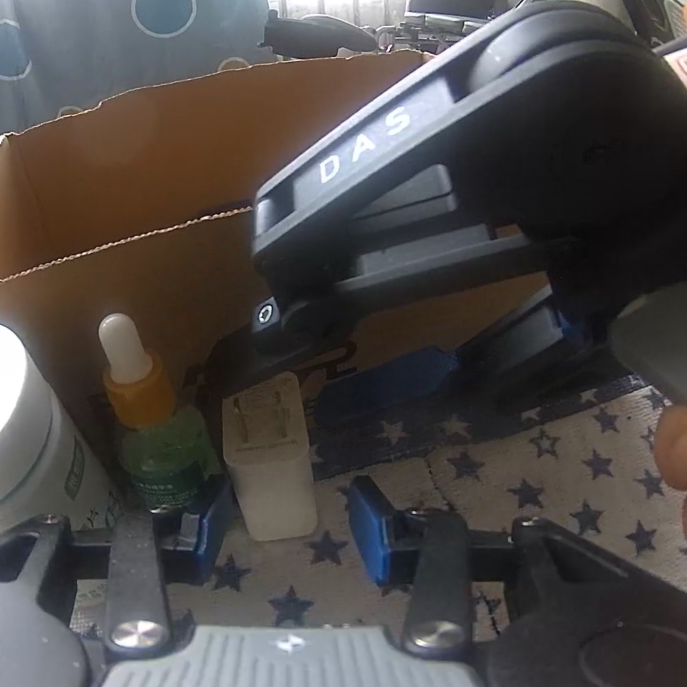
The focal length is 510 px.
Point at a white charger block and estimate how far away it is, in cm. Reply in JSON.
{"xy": [272, 457], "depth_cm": 15.9}
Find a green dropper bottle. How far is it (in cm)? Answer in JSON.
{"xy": [159, 435], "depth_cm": 15.5}
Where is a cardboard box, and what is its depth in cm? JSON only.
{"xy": [149, 191], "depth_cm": 33.6}
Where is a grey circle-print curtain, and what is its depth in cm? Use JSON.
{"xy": [13, 41], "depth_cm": 121.7}
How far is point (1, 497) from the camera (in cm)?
10.5
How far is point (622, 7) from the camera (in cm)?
67.0
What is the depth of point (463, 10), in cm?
135.4
